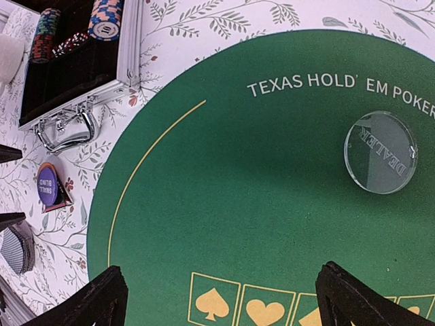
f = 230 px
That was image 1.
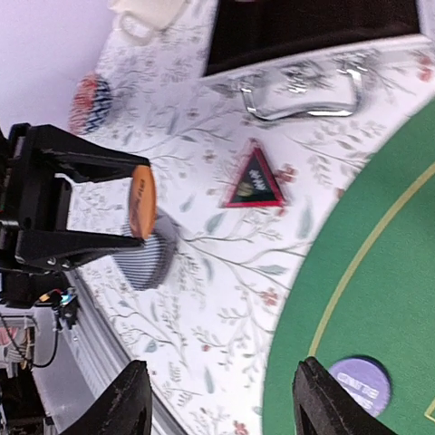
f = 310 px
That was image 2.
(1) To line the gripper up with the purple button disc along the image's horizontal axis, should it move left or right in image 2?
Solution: Right
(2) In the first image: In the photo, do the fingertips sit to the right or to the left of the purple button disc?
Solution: Right
